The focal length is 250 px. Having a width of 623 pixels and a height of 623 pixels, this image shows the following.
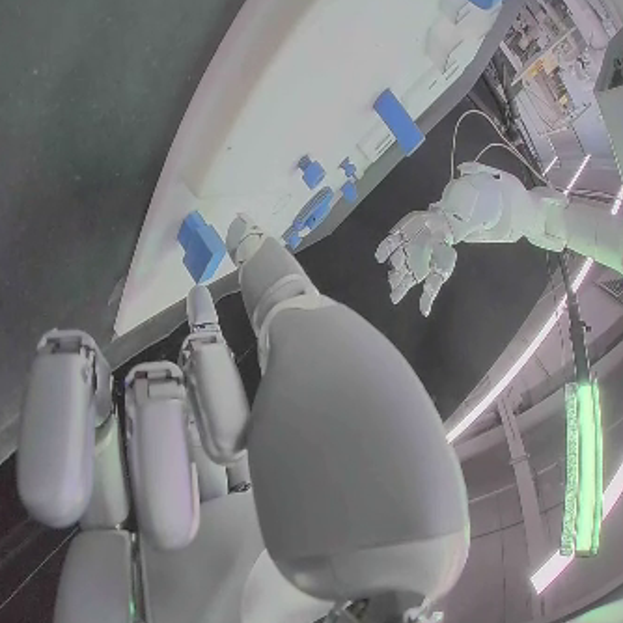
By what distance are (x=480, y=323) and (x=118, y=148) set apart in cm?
152.6

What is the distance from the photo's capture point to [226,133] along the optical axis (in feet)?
0.249

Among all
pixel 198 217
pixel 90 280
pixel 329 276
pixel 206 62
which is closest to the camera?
pixel 206 62

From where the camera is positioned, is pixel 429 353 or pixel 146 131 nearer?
pixel 146 131

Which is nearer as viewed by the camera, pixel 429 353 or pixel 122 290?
pixel 122 290

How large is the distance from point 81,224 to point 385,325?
119.4cm

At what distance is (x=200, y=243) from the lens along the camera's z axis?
11.4cm

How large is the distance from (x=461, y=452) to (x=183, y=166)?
3623 mm

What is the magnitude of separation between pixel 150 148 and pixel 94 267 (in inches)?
2.10

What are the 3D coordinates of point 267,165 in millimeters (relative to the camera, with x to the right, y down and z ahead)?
(-20, -58, 116)

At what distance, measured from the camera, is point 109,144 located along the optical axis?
2.17 inches

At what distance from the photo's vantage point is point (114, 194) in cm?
7.1

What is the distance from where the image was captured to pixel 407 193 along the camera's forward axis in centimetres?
90.2

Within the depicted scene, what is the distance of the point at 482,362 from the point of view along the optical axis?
4.170 ft

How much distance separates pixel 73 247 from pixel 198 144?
5.8 centimetres

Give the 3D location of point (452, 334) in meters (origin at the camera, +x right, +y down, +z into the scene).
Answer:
(0.741, 0.084, 1.224)

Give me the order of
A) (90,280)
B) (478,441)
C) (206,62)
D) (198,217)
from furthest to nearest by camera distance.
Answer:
1. (478,441)
2. (198,217)
3. (90,280)
4. (206,62)

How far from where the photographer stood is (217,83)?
0.068 meters

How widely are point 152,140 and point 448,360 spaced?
1.446 meters

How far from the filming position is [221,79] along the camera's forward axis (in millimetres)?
67

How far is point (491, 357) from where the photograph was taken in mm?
1268

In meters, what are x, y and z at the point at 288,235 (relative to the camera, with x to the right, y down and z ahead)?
(-0.029, -0.078, 0.317)

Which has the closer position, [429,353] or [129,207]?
[129,207]
